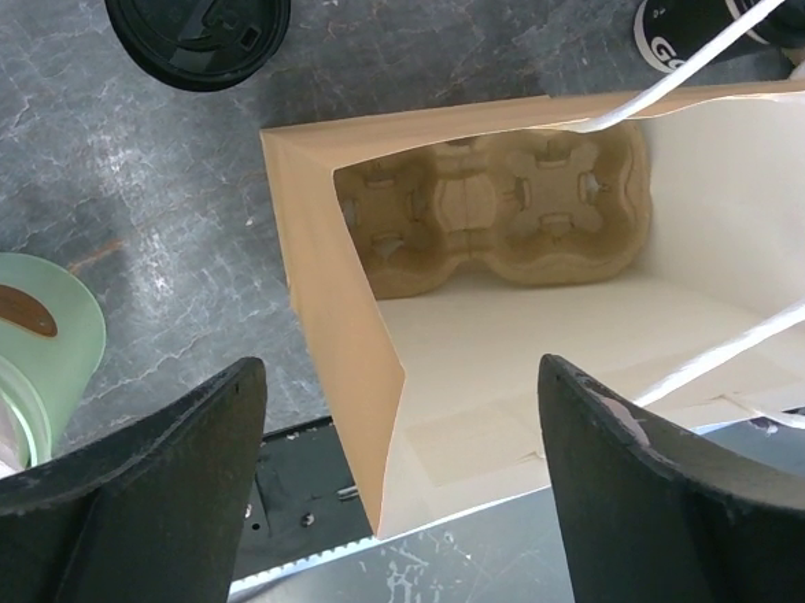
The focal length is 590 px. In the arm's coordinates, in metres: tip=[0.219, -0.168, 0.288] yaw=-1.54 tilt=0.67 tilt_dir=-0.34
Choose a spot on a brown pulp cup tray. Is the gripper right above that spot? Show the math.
Brown pulp cup tray: pixel (505, 224)
Going straight down, the gripper lands at: (292, 219)
Offset right in the picture ≈ 0.128 m
Offset up in the picture ≈ 0.000 m
Picture right, in the arm's axes = (cos(yaw), sin(yaw)) = (cos(-1.54), sin(-1.54)) = (0.031, -1.000)
Picture up, in the arm's axes = (-sin(yaw), cos(yaw)) = (1.000, 0.031)
Move = offset right · picture right + offset up · picture up = 0.128 · (0.031, -1.000) + 0.000 · (1.000, 0.031) = (0.004, -0.128) m
Goal = tip + move = (0.219, -0.168) + (0.004, -0.128) = (0.223, -0.296) m
Distance to move = √(0.004² + (-0.128)²) = 0.128 m
Lined up (within 0.02 m)? 0.128 ≥ 0.02, so no
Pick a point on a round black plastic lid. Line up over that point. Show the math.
Round black plastic lid: pixel (198, 15)
Going straight down, the gripper lands at: (292, 219)
Offset right in the picture ≈ -0.048 m
Offset up in the picture ≈ 0.120 m
Picture right, in the arm's axes = (cos(yaw), sin(yaw)) = (cos(-1.54), sin(-1.54)) = (0.031, -1.000)
Picture up, in the arm's axes = (-sin(yaw), cos(yaw)) = (1.000, 0.031)
Move = offset right · picture right + offset up · picture up = -0.048 · (0.031, -1.000) + 0.120 · (1.000, 0.031) = (0.119, 0.052) m
Goal = tip + move = (0.219, -0.168) + (0.119, 0.052) = (0.338, -0.116) m
Distance to move = √(0.119² + 0.052²) = 0.130 m
Already lined up (within 0.02 m)? 0.130 ≥ 0.02, so no
